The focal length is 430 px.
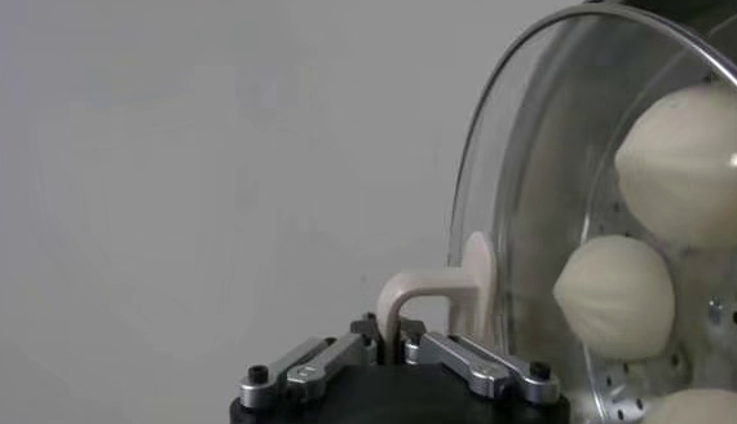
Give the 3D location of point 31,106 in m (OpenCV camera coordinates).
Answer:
(-0.402, -0.125, 0.500)

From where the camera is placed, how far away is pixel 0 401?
528 mm

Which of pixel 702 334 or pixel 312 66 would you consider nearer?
pixel 702 334

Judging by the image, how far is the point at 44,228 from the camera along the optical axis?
512 millimetres

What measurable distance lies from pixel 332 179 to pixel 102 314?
337mm

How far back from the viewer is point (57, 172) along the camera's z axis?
19.96 inches

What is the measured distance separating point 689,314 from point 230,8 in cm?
52.1

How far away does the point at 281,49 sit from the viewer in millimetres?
504

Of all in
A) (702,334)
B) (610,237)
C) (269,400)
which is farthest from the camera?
(610,237)

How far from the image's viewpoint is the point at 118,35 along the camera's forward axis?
19.56 inches

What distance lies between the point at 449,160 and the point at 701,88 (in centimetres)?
32.8

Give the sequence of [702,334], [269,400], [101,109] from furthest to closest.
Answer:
[101,109]
[702,334]
[269,400]

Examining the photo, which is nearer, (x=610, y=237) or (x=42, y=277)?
(x=610, y=237)

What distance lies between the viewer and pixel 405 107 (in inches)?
20.16

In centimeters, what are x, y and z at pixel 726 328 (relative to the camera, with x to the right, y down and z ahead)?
(17.6, 5.8, 20.8)

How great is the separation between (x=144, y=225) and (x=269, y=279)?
0.548ft

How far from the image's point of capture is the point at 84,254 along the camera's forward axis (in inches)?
20.31

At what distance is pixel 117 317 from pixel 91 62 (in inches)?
12.19

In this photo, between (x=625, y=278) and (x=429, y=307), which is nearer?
(x=625, y=278)

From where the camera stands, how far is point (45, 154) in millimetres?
505

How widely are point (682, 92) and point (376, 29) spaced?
0.371 m

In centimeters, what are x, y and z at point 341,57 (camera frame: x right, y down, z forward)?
(-3.1, -18.2, 50.6)

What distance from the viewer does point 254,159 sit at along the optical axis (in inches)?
20.17
